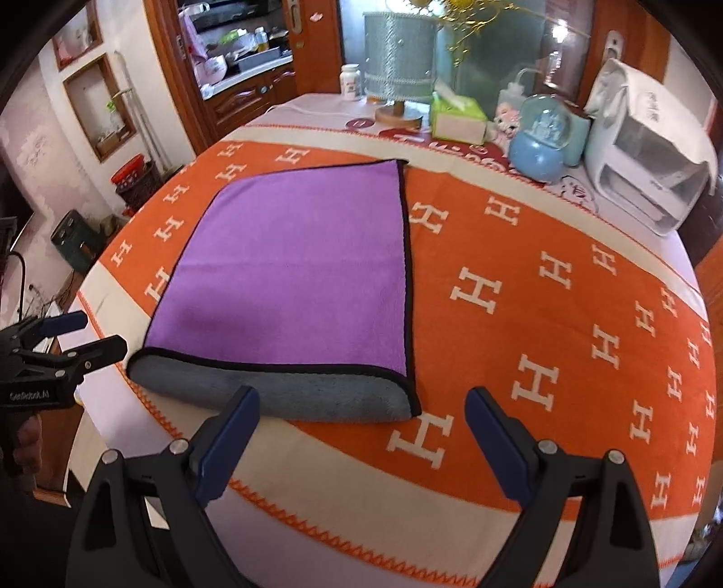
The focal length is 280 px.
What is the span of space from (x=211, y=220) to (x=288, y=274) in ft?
0.57

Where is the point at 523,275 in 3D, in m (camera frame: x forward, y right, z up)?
(0.269, 0.178, 0.040)

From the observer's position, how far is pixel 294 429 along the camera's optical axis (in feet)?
0.68

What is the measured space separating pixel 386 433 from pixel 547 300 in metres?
0.22

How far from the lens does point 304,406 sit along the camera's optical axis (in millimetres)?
204

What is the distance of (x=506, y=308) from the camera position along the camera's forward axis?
25.1 cm

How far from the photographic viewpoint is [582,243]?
293mm

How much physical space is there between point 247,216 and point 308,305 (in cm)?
17.2

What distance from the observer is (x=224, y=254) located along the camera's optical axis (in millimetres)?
298

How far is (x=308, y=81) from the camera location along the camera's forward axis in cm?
60.9

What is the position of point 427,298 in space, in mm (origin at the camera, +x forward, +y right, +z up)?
(260, 62, 12)

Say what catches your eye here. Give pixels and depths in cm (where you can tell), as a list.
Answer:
- green tissue box (457, 116): 37.7 cm
- blue snow globe (540, 140): 31.1 cm
- white appliance (646, 149)

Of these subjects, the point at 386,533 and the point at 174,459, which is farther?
the point at 386,533

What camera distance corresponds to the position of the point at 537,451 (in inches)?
2.72

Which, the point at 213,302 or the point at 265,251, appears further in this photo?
the point at 265,251

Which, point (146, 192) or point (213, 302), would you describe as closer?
point (213, 302)

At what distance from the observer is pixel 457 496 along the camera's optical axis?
172 millimetres

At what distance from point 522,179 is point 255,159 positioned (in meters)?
0.47
